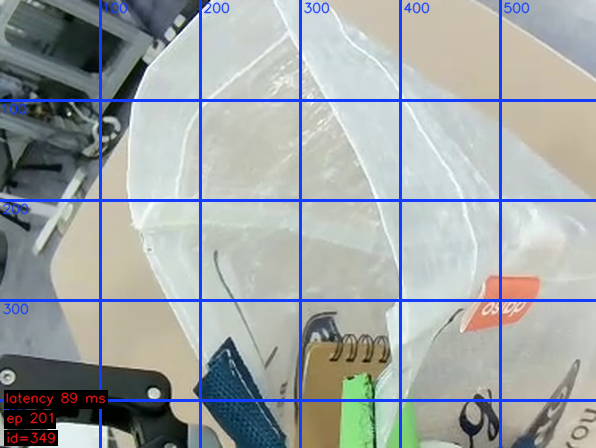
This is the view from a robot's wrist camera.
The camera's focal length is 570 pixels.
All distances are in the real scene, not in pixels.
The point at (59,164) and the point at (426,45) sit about 100 in from each other.
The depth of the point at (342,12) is 22 in.
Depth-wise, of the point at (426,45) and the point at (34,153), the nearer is the point at (426,45).
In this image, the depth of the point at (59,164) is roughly 105 in.
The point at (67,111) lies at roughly 93 in from the camera.
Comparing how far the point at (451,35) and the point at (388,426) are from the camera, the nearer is the point at (388,426).
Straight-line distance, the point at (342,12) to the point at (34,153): 106 in.
